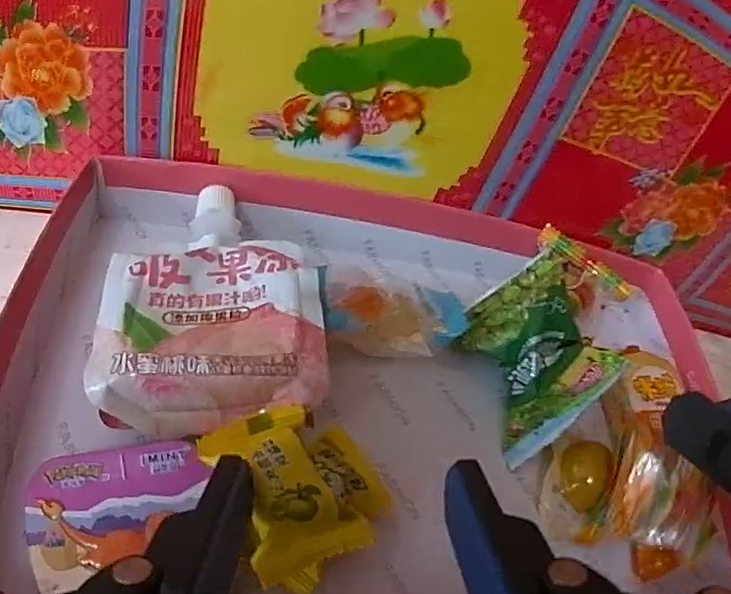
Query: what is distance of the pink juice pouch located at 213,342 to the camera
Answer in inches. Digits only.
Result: 5.7
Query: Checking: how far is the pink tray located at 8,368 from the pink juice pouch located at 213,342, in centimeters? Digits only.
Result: 6.6
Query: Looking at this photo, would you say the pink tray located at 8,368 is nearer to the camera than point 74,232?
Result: yes
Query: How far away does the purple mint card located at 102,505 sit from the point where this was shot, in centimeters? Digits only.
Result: 11.8
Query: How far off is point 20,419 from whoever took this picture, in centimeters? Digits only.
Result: 13.5
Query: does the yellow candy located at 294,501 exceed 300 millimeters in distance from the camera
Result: no
